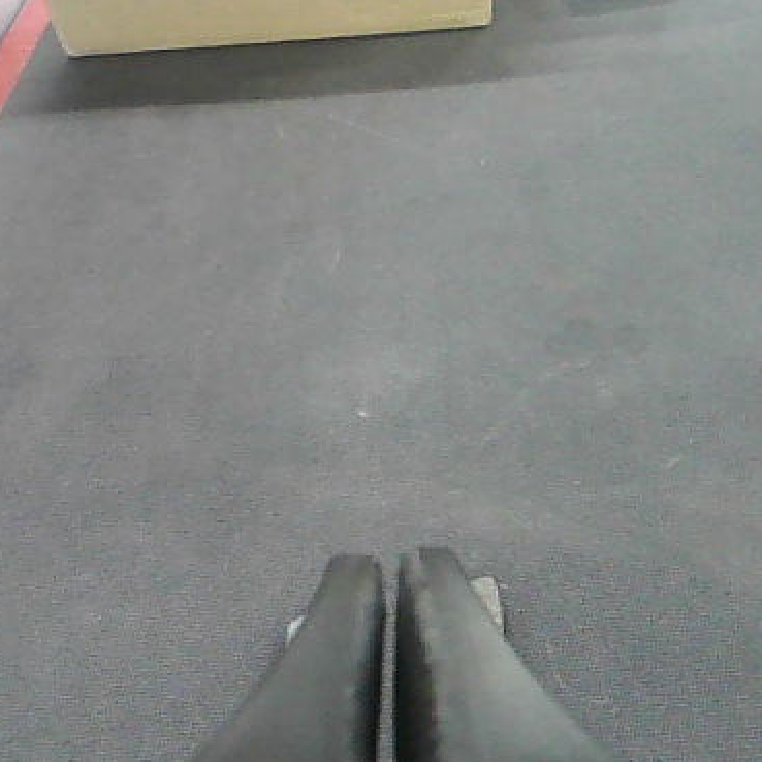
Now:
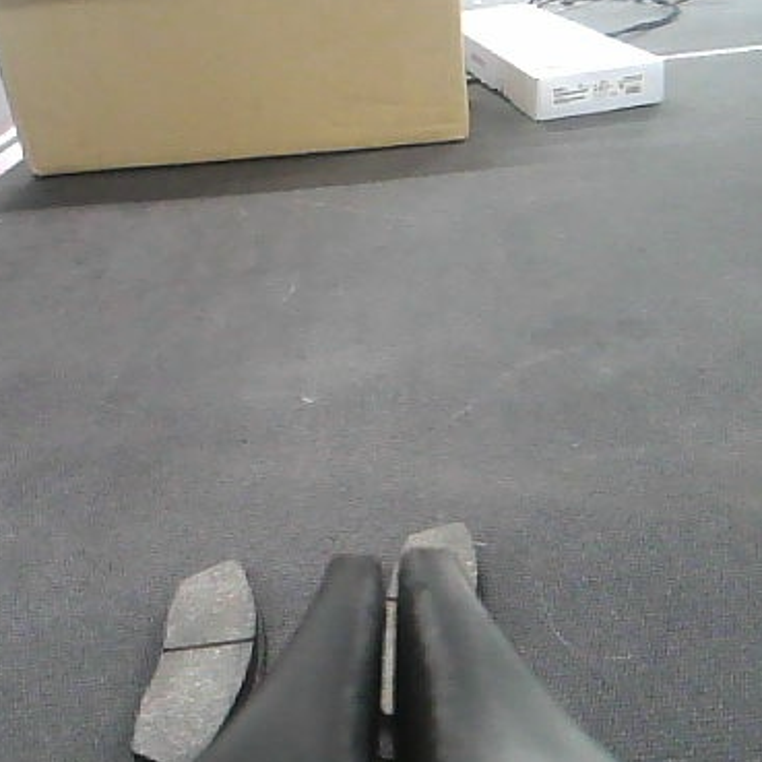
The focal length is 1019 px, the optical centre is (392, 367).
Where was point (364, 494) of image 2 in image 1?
[415, 527]
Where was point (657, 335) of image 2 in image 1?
[651, 348]
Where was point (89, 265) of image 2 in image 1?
[149, 207]
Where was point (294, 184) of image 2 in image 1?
[325, 89]
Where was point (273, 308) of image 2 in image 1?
[323, 285]
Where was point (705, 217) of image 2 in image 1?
[706, 179]
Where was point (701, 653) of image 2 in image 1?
[655, 702]
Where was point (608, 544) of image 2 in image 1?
[597, 592]
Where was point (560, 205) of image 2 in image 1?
[576, 148]
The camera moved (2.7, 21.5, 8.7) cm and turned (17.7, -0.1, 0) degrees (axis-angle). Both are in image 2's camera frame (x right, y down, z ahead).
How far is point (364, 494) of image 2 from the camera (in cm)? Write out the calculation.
In image 1: (415, 527)
Lens distortion: small
Without the rotation = (415, 527) rotated by (-17.7, 0.1, 0) degrees = (419, 878)
Shift in y = 878 - 494 = 384 px
Pixels from centre = 878 - 367 = 511 px
Depth = (focal length * move down - pixels from centre * move ahead) / shift = (1019 * 21.5 - 511 * 8.7) / 384 = (21908.5 - 4445.7) / 384 = 17462.8 / 384 = 45.5 cm
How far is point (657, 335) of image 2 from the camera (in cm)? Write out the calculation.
In image 1: (651, 348)
Lens distortion: small
Without the rotation = (651, 348) rotated by (-17.7, 0.1, 0) degrees = (664, 671)
Shift in y = 671 - 335 = 336 px
Pixels from centre = 671 - 367 = 304 px
Depth = (focal length * move down - pixels from centre * move ahead) / shift = (1019 * 21.5 - 304 * 8.7) / 336 = (21908.5 - 2644.8) / 336 = 19263.7 / 336 = 57.3 cm
